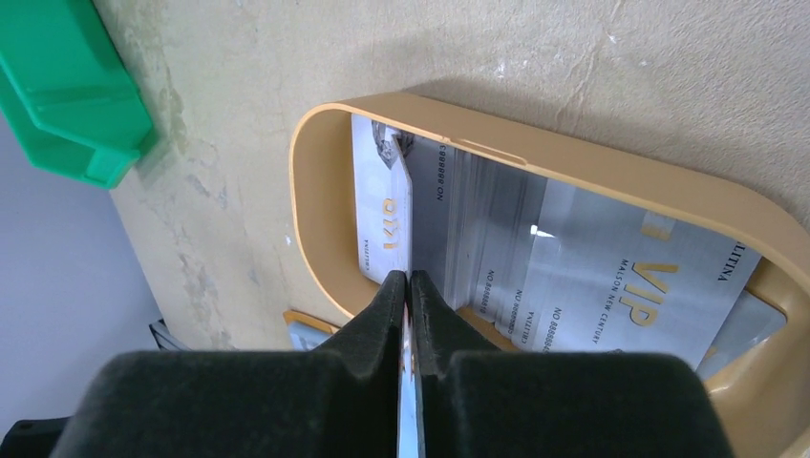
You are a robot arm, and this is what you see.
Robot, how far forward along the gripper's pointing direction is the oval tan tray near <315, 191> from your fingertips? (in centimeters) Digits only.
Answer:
5.7
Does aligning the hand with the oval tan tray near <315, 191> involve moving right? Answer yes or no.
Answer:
No.
